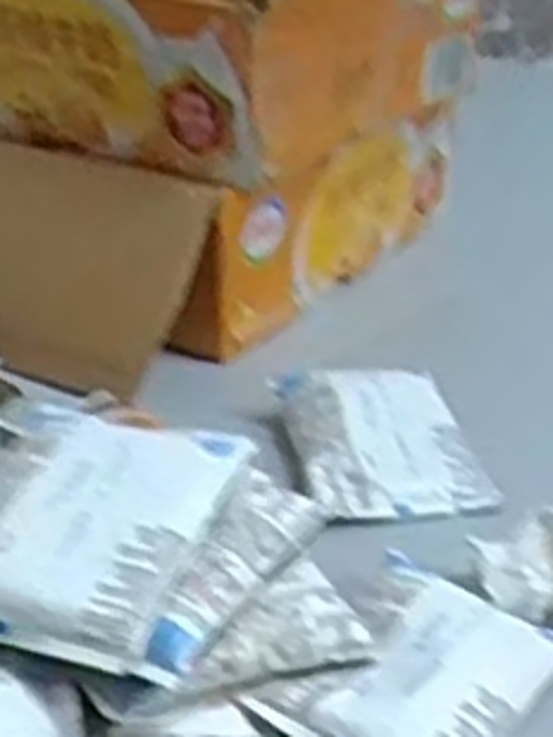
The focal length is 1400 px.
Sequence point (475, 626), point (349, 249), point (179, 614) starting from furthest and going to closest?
point (349, 249) > point (475, 626) > point (179, 614)

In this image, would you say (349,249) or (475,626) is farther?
(349,249)

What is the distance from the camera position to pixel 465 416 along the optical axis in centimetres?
161.0

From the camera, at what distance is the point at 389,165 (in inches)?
38.07

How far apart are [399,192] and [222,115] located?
0.739ft

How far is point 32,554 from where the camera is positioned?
0.512 metres

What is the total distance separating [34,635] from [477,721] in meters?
0.174

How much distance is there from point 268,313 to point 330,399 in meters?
0.144

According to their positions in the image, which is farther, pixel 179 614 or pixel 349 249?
pixel 349 249

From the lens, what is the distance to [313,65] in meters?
0.832

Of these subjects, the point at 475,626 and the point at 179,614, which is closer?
the point at 179,614

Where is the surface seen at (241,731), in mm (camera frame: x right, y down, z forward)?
(-13, 141, 540)

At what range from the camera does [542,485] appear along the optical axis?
5.277ft

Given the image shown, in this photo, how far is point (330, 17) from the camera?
0.821 m

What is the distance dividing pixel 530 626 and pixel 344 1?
1.317 feet

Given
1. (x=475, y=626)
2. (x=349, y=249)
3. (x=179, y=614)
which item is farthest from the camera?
(x=349, y=249)

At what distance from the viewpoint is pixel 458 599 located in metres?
0.595

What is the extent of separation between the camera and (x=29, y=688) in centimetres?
49.9

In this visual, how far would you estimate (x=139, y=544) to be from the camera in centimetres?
51.6

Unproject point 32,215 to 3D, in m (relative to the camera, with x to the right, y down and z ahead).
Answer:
(-0.140, -0.087, 0.828)

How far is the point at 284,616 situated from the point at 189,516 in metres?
0.057

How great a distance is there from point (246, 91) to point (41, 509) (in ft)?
1.133

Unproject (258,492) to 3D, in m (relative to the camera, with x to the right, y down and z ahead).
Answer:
(-0.007, 0.051, 0.576)
